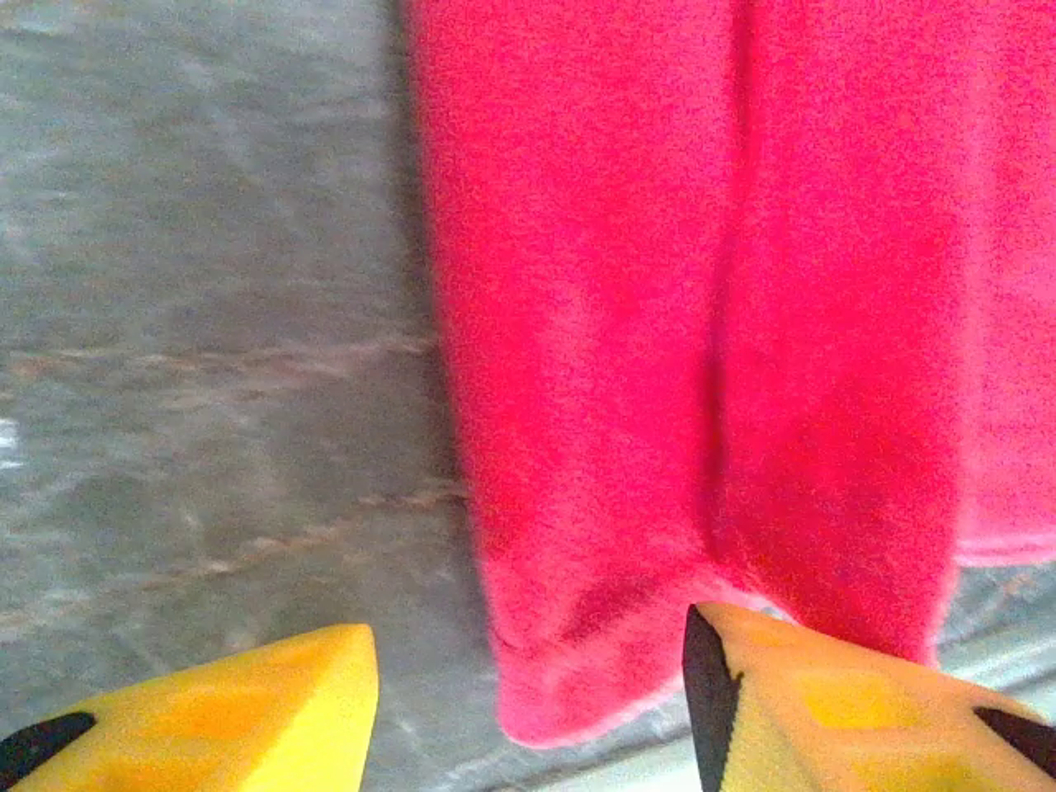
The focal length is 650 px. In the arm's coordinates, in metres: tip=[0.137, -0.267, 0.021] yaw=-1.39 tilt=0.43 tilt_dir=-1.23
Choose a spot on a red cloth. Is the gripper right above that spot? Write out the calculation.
Red cloth: pixel (746, 235)
Spot straight below the gripper: (506, 603)
Gap right in the picture ≈ 0.039 m
Gap up in the picture ≈ 0.053 m
Picture right, in the arm's axes = (cos(yaw), sin(yaw)) = (cos(-1.39), sin(-1.39)) = (0.180, -0.984)
Picture up, in the arm's axes = (-sin(yaw), cos(yaw)) = (0.984, 0.180)
Move = gap right · picture right + gap up · picture up = 0.039 · (0.180, -0.984) + 0.053 · (0.984, 0.180) = (0.059, -0.029) m
Target = tip + move = (0.137, -0.267) + (0.059, -0.029) = (0.196, -0.296) m
Length of the move = √(0.059² + (-0.029)²) = 0.066 m
Lined up (within 0.02 m)? 0.066 ≥ 0.02, so no
